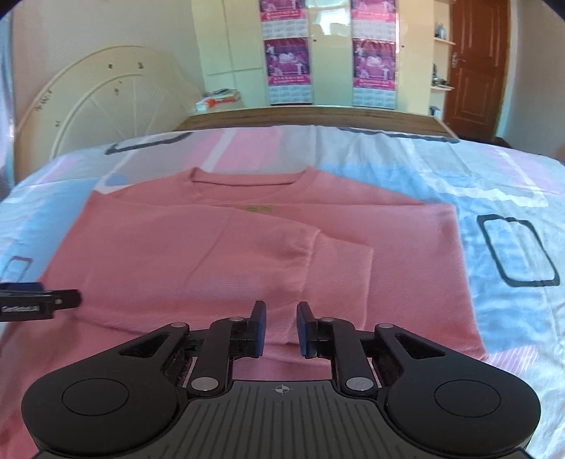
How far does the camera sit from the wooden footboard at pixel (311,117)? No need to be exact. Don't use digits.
one thousand five hundred fifty-one millimetres

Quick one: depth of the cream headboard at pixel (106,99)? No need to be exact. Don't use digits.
one thousand millimetres

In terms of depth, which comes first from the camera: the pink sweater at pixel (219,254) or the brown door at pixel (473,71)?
the pink sweater

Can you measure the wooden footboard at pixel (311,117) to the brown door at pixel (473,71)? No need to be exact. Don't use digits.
two thousand one hundred eighty-four millimetres

